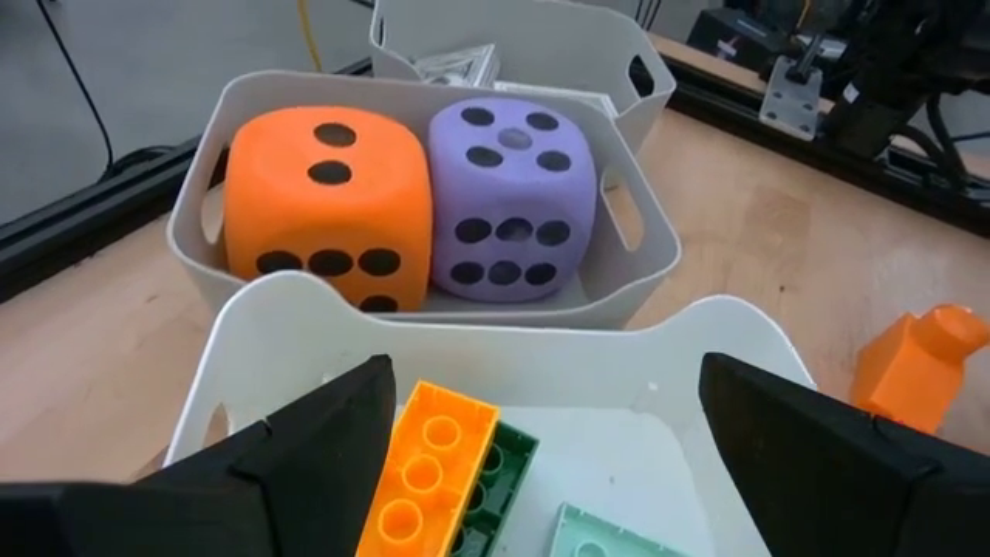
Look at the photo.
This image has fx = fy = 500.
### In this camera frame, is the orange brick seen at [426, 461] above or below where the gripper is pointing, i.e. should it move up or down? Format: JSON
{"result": "down"}

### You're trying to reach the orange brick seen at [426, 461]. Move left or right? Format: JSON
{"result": "left"}

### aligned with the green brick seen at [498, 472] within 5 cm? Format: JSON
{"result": false}

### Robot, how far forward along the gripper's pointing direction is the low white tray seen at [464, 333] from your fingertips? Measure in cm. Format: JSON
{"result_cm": 7.7}

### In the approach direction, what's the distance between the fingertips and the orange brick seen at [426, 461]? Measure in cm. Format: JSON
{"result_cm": 3.4}

